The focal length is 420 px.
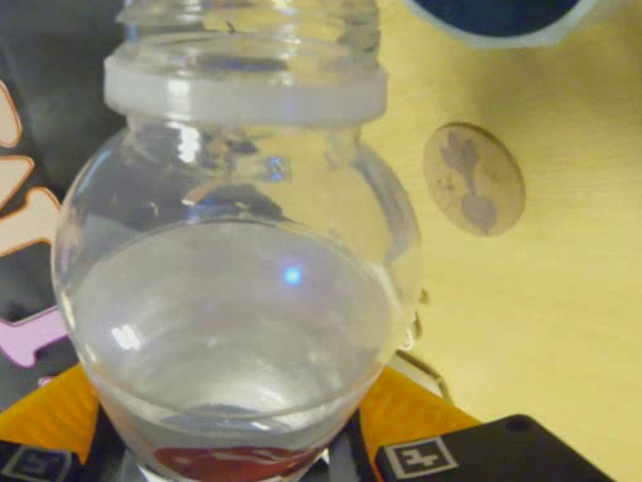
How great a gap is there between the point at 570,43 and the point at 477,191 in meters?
0.135

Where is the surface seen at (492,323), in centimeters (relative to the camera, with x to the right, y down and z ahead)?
(14.9, 8.3, 33.3)

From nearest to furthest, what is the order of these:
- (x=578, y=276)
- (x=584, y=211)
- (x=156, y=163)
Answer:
(x=156, y=163) < (x=584, y=211) < (x=578, y=276)

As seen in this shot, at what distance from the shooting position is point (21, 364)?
62.0cm

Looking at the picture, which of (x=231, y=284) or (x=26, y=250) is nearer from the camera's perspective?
(x=231, y=284)

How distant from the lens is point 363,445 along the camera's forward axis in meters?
0.091

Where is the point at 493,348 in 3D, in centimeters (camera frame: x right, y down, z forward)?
(16.3, 11.7, 35.4)

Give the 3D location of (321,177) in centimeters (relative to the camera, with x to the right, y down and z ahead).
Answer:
(0.0, -1.1, 6.5)

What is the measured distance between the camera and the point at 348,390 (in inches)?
3.03

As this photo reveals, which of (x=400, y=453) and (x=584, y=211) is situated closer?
(x=400, y=453)

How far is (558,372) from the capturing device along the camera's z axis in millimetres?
303

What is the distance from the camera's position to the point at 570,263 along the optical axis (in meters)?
0.237

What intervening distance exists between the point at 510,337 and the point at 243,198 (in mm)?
334

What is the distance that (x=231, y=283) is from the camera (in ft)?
0.207

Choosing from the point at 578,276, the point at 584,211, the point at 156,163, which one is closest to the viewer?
the point at 156,163

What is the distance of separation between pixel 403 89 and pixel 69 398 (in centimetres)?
29.4

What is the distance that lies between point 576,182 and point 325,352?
0.680 feet

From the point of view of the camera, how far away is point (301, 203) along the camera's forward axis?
65 millimetres

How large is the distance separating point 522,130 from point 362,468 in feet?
0.718

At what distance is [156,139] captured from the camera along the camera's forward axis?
59 mm

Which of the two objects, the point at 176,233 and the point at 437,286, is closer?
the point at 176,233

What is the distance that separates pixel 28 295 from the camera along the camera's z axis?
604 mm
